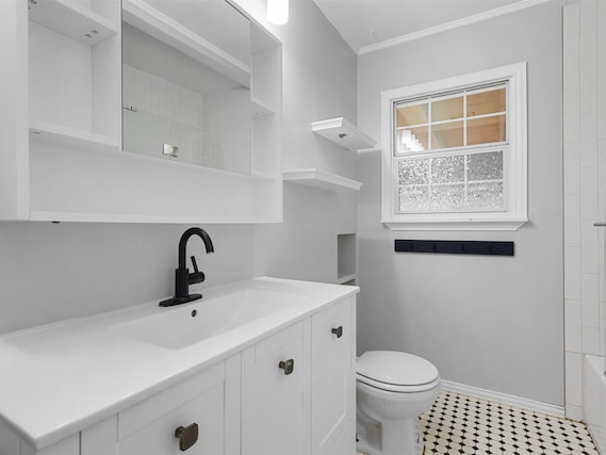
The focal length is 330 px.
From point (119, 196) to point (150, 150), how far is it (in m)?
0.17

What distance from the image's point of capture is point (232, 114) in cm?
138

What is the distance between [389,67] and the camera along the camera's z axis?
2.58m

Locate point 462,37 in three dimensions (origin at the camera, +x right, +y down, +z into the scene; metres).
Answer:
(1.13, -1.34, 2.31)

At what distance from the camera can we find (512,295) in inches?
84.9

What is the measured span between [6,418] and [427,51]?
9.35 feet

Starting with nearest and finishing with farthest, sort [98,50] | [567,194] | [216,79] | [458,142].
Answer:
[98,50] < [216,79] < [567,194] < [458,142]

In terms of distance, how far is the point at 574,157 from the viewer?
6.44 ft

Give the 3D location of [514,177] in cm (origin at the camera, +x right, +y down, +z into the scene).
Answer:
(140, -33, 215)

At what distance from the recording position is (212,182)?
140cm

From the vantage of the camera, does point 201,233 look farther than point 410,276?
No

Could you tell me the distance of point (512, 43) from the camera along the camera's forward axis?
84.9 inches

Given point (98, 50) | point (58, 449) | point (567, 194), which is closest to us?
point (58, 449)

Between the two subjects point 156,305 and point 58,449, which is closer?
point 58,449

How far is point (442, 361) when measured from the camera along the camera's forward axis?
2368 millimetres

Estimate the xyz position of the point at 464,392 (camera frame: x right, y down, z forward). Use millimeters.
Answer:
(1134, 1156, 2283)

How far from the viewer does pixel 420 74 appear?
2.47 meters

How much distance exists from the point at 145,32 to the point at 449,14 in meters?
2.09

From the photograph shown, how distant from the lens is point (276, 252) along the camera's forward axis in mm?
1773

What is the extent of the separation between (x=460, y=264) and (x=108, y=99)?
2240 millimetres

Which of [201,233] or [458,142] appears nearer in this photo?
[201,233]

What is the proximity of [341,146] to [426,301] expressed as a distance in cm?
130

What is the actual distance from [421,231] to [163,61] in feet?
6.48
